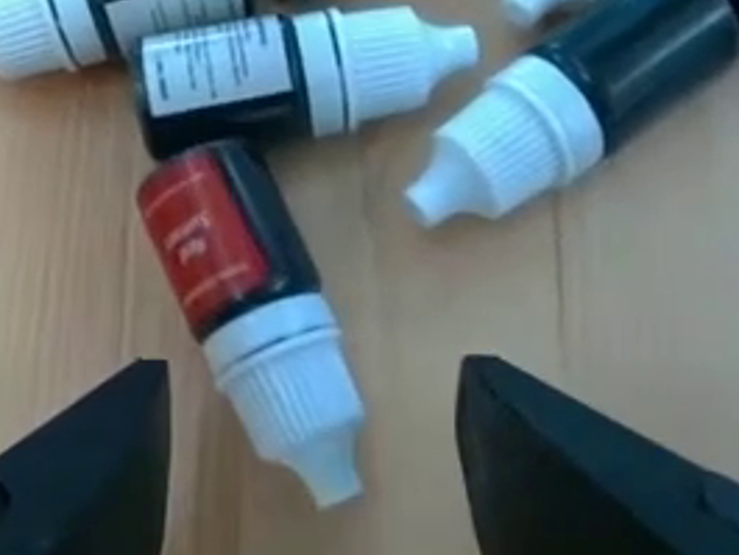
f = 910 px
For this photo, is the surface at (305, 414) or the surface at (57, 232) closer to the camera?
=> the surface at (305, 414)
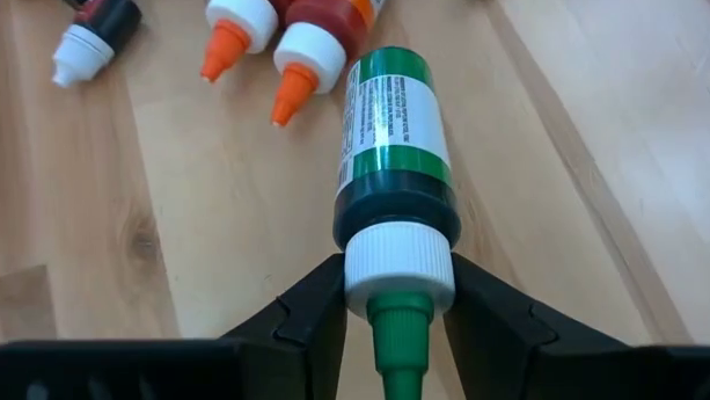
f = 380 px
For this photo, is the surface at (256, 205) or the surface at (439, 135) closer to the camera?
=> the surface at (439, 135)
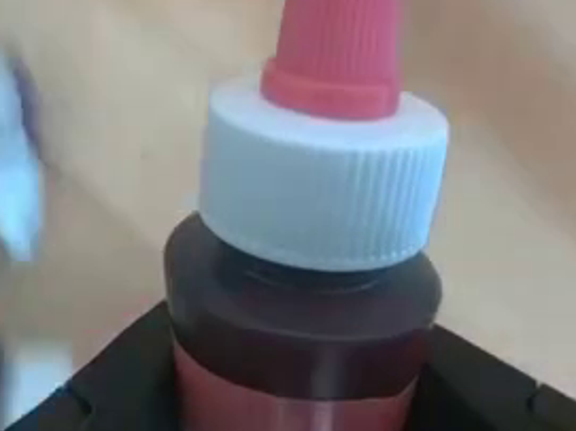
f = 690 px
For this photo, is the surface at (45, 109) or the surface at (294, 102) closer to the camera?
=> the surface at (294, 102)
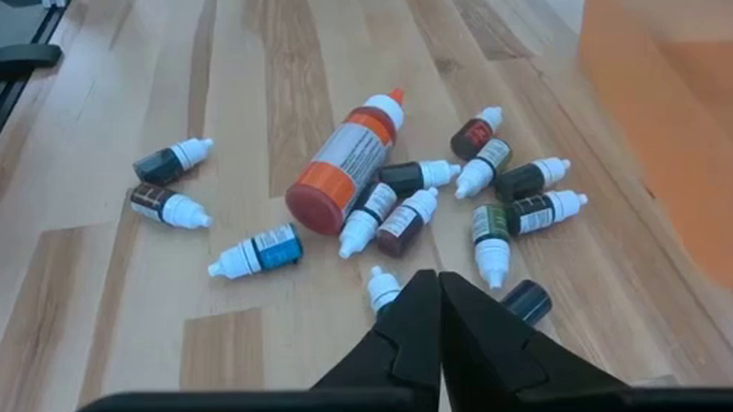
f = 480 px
For this photo, is the surface at (434, 59) or the surface at (238, 279) closer to the camera?
=> the surface at (238, 279)
